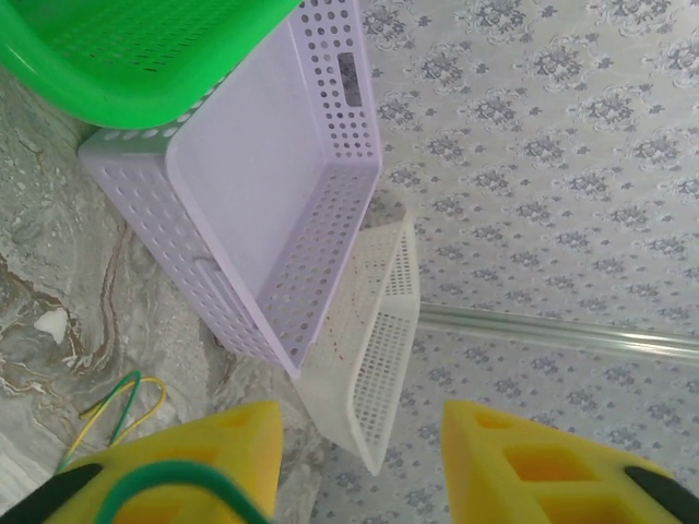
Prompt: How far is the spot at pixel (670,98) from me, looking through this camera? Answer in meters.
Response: Approx. 0.473m

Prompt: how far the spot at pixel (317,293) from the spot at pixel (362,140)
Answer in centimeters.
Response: Approx. 22.7cm

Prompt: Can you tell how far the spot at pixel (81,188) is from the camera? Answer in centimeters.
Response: Approx. 26.3cm

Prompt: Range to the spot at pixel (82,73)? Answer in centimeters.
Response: Approx. 15.8cm

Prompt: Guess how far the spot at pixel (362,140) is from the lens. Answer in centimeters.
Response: Approx. 56.7cm

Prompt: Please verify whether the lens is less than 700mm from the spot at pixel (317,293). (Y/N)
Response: Y

